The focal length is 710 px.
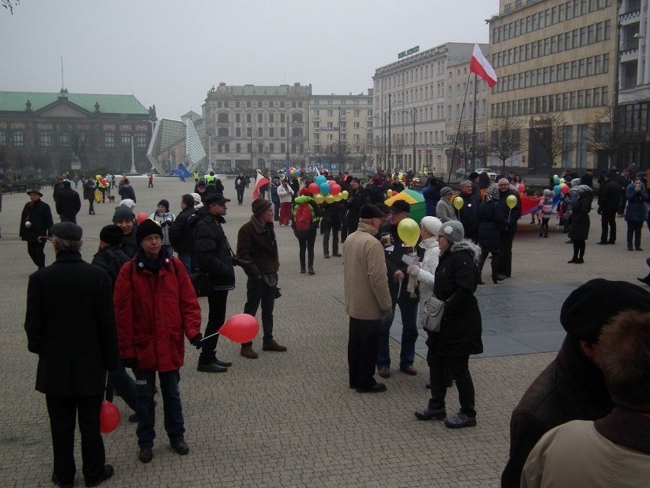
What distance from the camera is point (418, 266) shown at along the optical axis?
23.3 feet

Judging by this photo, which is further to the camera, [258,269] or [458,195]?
[458,195]

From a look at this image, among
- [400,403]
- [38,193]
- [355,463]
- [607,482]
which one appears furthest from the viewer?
[38,193]

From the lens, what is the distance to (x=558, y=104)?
228 ft

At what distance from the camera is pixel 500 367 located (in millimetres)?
7691

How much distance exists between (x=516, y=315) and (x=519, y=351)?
6.52ft

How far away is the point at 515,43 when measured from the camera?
7675cm

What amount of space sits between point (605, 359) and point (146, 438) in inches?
163

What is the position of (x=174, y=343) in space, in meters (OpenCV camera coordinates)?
(-1.13, 0.75, 5.34)

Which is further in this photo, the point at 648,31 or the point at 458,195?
the point at 648,31

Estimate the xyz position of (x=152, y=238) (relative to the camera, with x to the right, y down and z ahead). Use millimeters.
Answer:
(-1285, -40, 5277)

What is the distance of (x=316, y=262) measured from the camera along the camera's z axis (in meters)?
16.0

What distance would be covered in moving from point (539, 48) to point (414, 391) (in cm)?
7204

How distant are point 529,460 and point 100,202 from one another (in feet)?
132

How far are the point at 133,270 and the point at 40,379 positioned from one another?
103 centimetres

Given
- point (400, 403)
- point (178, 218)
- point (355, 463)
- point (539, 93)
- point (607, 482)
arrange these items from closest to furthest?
point (607, 482), point (355, 463), point (400, 403), point (178, 218), point (539, 93)

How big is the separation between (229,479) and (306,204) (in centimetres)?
994

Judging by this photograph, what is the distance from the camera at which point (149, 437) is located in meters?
5.37

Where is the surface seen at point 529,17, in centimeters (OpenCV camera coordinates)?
(2121, -2347, 7375)

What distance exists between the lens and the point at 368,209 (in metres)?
6.73

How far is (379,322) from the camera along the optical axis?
6.79 m

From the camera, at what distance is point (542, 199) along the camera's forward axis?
20.1m
